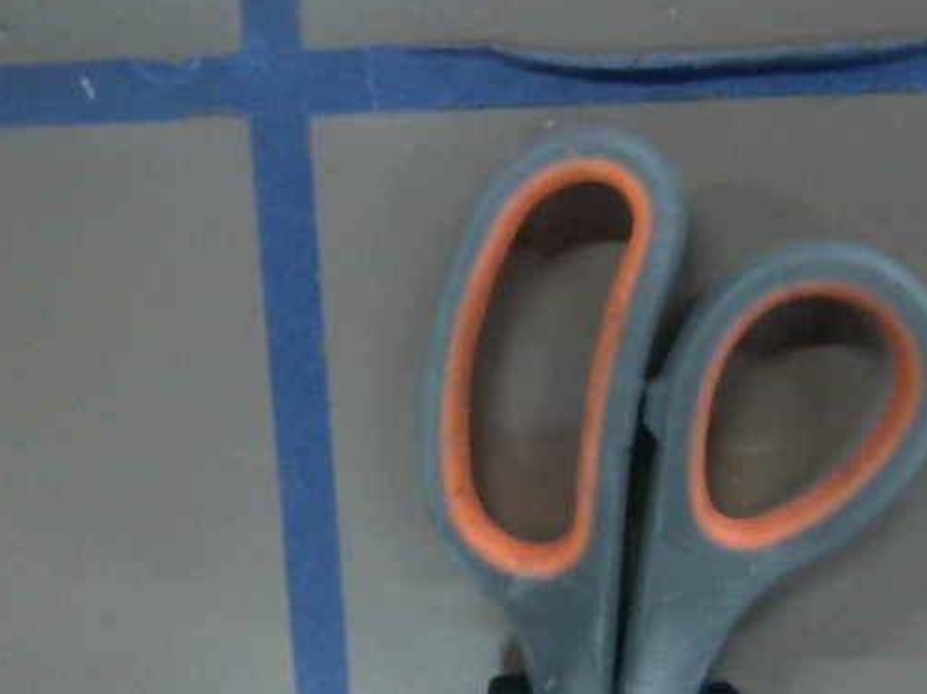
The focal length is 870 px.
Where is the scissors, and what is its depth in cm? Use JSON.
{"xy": [620, 653], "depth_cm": 14.3}
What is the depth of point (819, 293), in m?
0.134
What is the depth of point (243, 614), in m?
0.157
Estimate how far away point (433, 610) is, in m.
0.154
